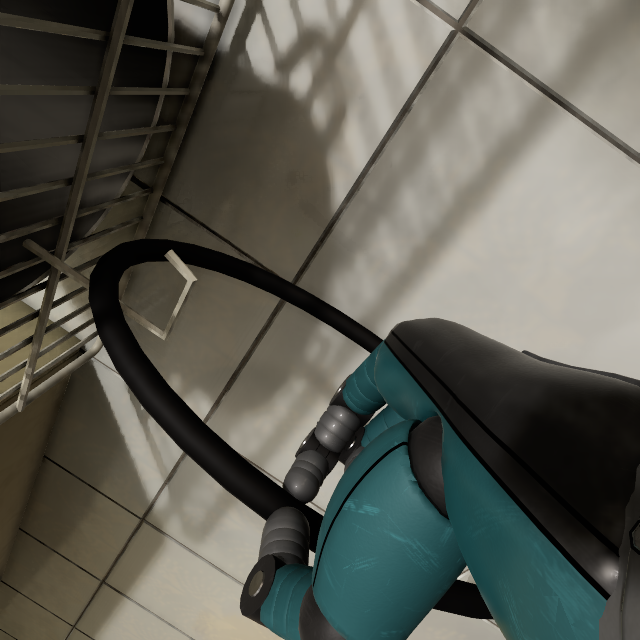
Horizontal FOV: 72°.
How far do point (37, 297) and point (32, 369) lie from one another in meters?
0.147

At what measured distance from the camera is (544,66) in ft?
0.798

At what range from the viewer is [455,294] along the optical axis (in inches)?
12.36

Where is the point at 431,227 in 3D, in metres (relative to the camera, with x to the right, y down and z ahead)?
(0.076, -0.063, 0.297)

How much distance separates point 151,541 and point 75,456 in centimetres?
14.9

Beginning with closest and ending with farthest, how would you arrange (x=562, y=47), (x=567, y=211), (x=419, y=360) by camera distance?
(x=419, y=360)
(x=562, y=47)
(x=567, y=211)

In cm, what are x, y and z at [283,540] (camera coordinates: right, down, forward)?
(-1.1, 6.9, 13.7)

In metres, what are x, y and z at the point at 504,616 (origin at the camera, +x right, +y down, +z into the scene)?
(0.026, 0.043, 0.063)

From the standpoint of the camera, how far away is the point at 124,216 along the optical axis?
0.358 metres

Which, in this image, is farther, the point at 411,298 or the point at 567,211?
the point at 411,298

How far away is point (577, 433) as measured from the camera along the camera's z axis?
61 millimetres

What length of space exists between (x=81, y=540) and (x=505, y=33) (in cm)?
73.7

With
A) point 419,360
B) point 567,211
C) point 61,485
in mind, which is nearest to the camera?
point 419,360

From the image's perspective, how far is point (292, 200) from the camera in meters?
0.315

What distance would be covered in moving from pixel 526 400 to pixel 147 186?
341mm

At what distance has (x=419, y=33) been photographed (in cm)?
25.1

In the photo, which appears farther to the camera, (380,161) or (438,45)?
(380,161)

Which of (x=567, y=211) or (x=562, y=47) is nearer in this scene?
(x=562, y=47)

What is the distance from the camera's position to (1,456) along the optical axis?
430 millimetres

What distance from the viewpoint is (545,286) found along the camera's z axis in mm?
295

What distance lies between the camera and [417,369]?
106 mm

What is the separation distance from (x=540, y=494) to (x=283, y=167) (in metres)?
0.285

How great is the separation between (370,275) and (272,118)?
127mm
